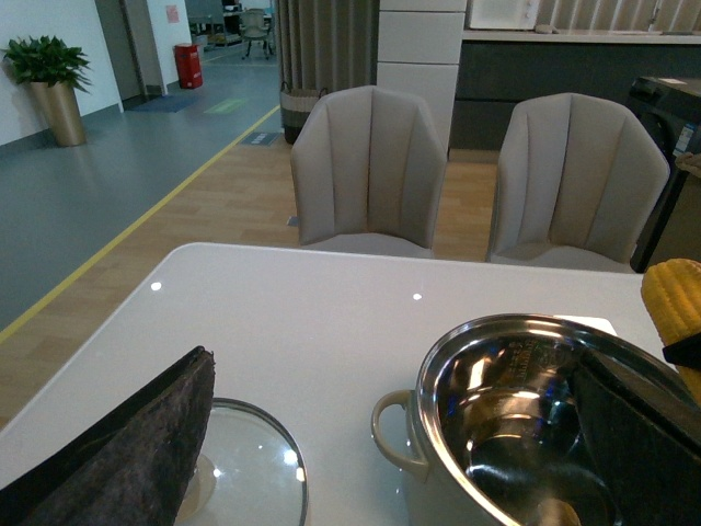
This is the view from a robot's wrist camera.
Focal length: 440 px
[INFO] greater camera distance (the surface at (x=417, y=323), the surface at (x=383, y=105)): surface at (x=383, y=105)
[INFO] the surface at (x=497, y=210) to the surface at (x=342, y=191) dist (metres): 0.50
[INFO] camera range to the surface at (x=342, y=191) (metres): 1.44
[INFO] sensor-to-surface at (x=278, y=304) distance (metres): 0.71
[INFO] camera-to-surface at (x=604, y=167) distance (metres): 1.23
